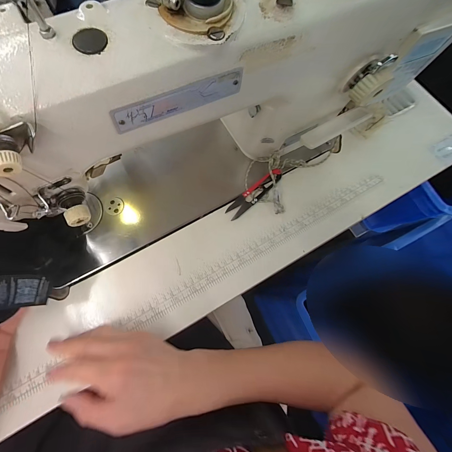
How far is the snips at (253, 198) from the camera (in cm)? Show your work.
Endpoints: (225, 213), (279, 169)
Physical size ≈ 10.4 cm
Size in the image = √((279 - 225)² + (213 - 169)²) = 70 px
Focal length ≈ 240 px
Distance = focal length × physical size / size in the image = 240 × 10.4 / 70 = 35.7 cm
